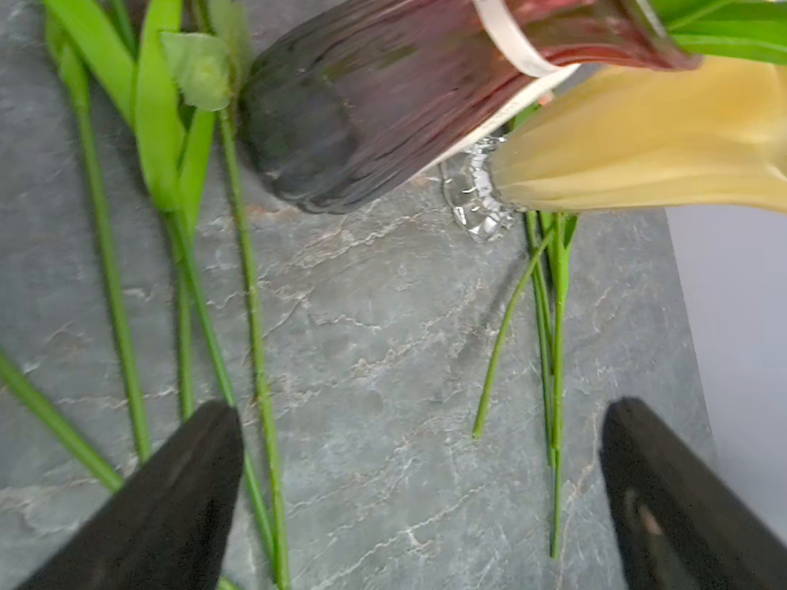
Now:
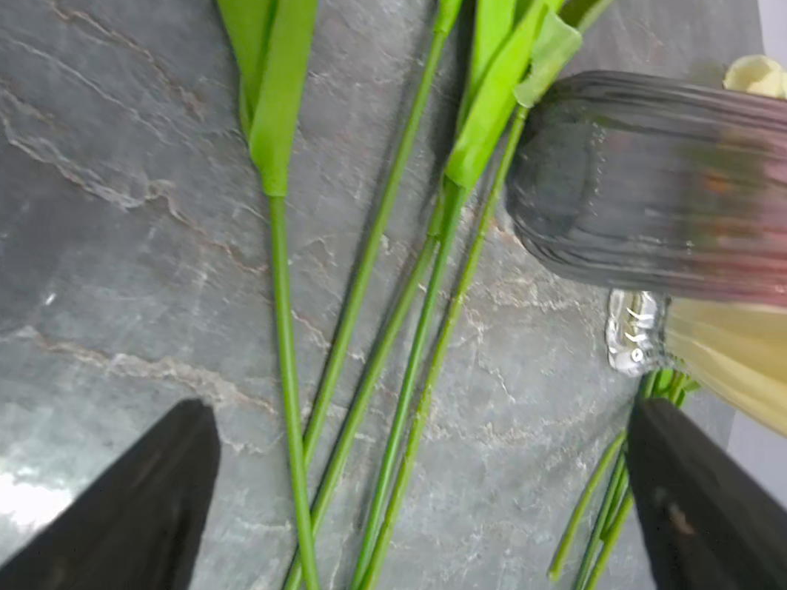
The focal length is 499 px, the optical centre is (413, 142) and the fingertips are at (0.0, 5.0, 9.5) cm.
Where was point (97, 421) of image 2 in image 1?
out of view
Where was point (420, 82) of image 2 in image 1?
[86, 156]
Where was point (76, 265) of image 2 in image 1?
out of view
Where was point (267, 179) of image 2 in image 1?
out of view
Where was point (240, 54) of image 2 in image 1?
out of view
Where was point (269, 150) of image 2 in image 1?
out of view
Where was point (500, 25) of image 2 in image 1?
[122, 71]
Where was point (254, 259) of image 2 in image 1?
out of view
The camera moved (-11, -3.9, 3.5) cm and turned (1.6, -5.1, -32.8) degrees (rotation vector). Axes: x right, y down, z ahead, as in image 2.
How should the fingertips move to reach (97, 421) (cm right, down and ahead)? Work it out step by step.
Same point in image 1: out of view, so can't triangulate
Depth ≈ 13.4 cm
Right of the camera ≈ -8.5 cm
Down from the camera ≈ 7.0 cm
Offset = (right, down, depth) - fingertips = (-8.5, 7.0, 13.4) - (0.0, 5.0, 9.5) = (-8.5, 2.0, 3.9) cm
Between the fingers? no
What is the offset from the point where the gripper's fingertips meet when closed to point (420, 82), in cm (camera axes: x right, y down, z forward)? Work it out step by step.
Same point in image 1: (86, 156)
Lens distortion: small
Corrected for the turn = (86, 156) rotated by (-1.6, 5.1, 32.8) degrees = (183, 10)
Parallax in x = 183 - 420 = -237 px
Pixels from centre = 183 - 413 = -230 px
Depth = (focal length × move right - pixels from centre × move ahead) / parallax = (499 × (-11) - (-230) × 3.5) / (-237) = (-5489 - (-805)) / (-237) = -4684 / (-237) = 19.8 cm
Right of the camera ≈ 0.3 cm
Down from the camera ≈ -2.2 cm
Offset = (right, down, depth) - fingertips = (0.3, -2.2, 19.8) - (0.0, 5.0, 9.5) = (0.3, -7.2, 10.3) cm
Between the fingers? no
